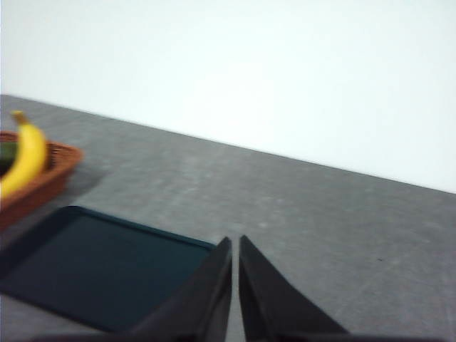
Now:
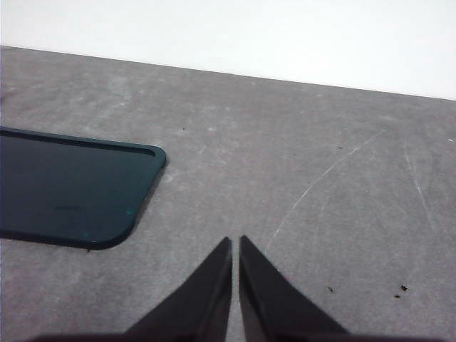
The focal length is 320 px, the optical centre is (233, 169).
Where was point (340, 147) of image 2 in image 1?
[379, 258]
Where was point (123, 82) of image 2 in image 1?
[193, 163]
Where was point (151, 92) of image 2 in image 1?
[215, 176]
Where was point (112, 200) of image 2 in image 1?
hidden
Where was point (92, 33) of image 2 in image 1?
[173, 114]
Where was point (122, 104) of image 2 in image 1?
[192, 190]
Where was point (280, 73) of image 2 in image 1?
[332, 161]
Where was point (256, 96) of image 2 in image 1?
[307, 187]
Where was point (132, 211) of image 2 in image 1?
hidden
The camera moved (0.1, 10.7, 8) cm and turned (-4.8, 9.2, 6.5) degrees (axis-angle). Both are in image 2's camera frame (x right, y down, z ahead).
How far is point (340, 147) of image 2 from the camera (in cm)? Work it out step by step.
Match in image 1: (379, 258)
Lens distortion: small
With the camera's turn undone = (379, 258) rotated by (4.8, -9.2, -6.5) degrees = (326, 213)
Shift in y = 213 - 147 = 66 px
Pixels from centre = 213 - 169 = 44 px
Depth = (focal length * move down - pixels from centre * move ahead) / shift = (320 * 10.7 - 44 * 8) / 66 = (3424 - 352) / 66 = 3072 / 66 = 46.5 cm
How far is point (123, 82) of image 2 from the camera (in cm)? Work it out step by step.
Match in image 1: (193, 163)
Lens distortion: small
With the camera's turn undone = (193, 163) rotated by (4.8, -9.2, -6.5) degrees = (137, 143)
Shift in y = 143 - 82 = 61 px
Pixels from centre = 143 - 169 = -26 px
Depth = (focal length * move down - pixels from centre * move ahead) / shift = (320 * 10.7 - (-26) * 8) / 61 = (3424 - (-208)) / 61 = 3632 / 61 = 59.5 cm
